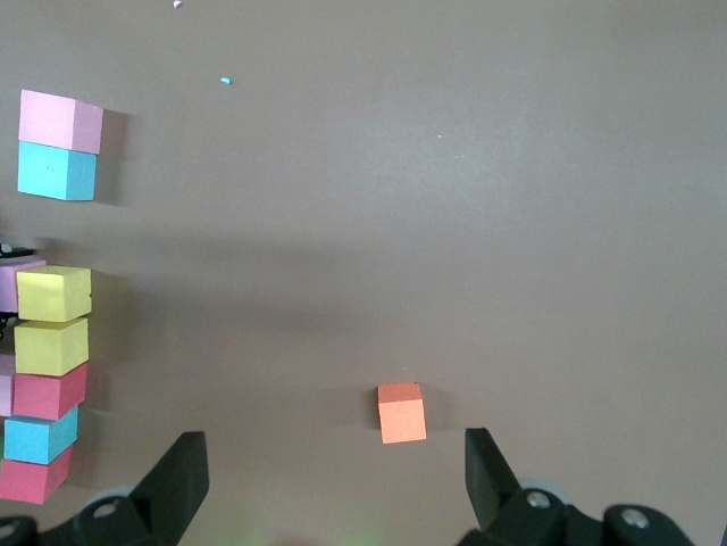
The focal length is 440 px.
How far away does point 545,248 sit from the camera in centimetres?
61.2

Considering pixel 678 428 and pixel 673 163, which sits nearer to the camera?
pixel 673 163

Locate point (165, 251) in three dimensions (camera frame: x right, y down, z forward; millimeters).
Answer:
(-279, -32, 608)

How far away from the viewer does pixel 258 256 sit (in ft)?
2.00

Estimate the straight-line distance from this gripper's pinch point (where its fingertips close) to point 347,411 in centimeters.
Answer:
51.0

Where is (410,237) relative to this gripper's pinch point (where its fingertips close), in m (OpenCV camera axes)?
(0.072, -0.112, 0.444)

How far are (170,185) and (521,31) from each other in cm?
50.5

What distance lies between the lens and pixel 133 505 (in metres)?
0.11

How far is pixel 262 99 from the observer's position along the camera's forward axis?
0.57m

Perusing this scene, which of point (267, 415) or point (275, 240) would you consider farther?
point (267, 415)

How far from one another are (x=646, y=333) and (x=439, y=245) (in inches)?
13.15

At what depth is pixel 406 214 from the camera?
0.60 metres

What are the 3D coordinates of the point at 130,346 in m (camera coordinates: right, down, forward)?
(-0.341, 0.103, 0.632)

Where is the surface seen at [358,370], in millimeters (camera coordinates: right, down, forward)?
(-11, 139, 642)

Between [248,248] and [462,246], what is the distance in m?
0.30

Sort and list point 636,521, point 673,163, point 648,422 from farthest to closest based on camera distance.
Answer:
1. point 648,422
2. point 673,163
3. point 636,521

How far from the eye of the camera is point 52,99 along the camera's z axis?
0.51 metres

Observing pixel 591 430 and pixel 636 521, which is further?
pixel 591 430

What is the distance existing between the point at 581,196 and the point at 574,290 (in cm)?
13.2

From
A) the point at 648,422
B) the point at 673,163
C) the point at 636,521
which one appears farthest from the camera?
the point at 648,422

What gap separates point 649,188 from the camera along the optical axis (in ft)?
1.96

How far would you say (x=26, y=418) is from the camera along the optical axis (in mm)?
590

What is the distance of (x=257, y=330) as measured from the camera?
63.0 centimetres

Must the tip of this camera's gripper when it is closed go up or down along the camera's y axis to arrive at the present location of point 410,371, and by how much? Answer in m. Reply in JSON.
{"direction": "down", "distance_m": 0.081}

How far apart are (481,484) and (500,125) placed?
0.54 m

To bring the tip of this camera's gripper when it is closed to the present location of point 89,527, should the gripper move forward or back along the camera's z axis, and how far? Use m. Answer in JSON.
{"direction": "back", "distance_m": 0.067}

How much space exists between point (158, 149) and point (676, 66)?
693 mm
